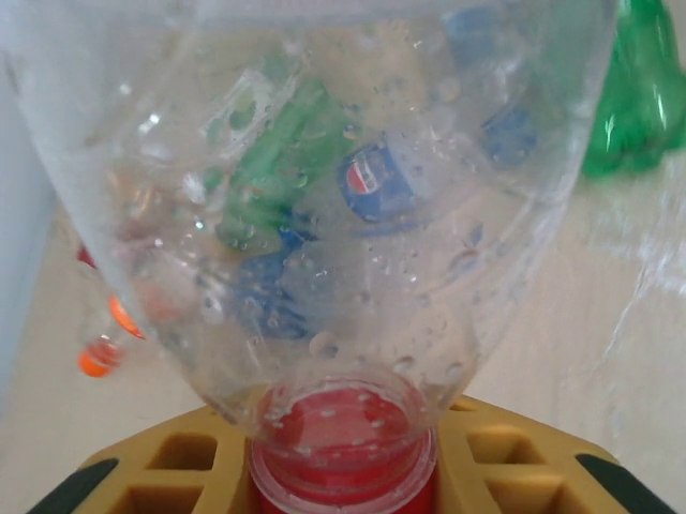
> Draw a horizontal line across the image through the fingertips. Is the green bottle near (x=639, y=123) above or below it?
above
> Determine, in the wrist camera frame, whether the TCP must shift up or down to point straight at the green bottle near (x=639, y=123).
up
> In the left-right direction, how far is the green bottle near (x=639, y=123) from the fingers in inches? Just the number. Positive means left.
-6
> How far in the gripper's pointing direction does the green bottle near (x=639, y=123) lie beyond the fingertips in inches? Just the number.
6
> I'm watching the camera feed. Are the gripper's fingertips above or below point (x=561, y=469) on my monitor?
above
